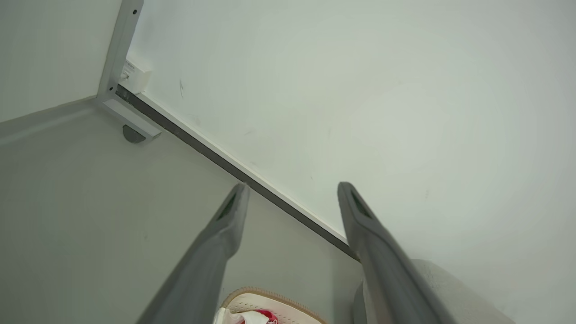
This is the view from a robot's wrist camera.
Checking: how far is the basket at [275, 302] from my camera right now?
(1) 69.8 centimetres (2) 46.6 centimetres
2
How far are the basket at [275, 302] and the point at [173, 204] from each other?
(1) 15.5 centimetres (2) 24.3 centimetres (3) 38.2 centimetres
3
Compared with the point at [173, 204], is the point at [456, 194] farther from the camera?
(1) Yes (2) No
1
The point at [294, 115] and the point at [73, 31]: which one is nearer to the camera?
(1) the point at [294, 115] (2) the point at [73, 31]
2
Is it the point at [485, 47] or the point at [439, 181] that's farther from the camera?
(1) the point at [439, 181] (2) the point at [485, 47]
1
